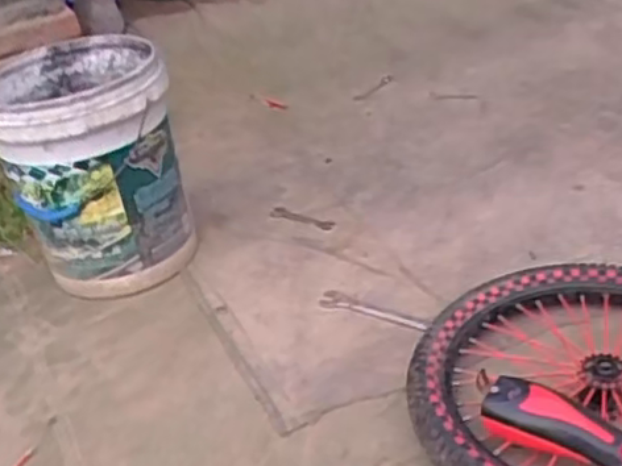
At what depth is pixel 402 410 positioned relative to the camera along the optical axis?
1.115 meters

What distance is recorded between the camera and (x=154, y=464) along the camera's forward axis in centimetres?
109.0

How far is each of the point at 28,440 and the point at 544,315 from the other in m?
0.753

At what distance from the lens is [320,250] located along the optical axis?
58.58 inches

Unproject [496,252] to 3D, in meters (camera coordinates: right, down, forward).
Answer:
(0.323, 0.034, 1.422)

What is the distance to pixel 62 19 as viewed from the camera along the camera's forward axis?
2.055m

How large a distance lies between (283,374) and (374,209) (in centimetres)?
47.1

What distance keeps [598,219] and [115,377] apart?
2.758 ft

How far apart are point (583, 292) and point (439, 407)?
0.325 m

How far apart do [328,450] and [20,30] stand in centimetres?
139.2

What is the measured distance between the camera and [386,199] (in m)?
1.615

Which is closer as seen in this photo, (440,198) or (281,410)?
(281,410)

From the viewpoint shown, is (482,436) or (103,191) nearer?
(482,436)

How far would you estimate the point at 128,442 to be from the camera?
3.751ft

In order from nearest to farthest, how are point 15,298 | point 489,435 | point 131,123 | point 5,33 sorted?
point 489,435 < point 131,123 < point 15,298 < point 5,33

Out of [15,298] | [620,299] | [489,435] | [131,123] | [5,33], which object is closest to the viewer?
[489,435]

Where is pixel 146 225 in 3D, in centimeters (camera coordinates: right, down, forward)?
(-28.1, -1.1, 143.1)

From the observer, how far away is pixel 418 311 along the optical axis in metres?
1.303

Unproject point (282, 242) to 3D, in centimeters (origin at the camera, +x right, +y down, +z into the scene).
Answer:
(-5.1, 1.9, 152.6)

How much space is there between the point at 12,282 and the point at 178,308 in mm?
364

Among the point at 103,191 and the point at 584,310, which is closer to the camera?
the point at 584,310

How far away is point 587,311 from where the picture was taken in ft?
3.924

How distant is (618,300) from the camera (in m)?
1.160
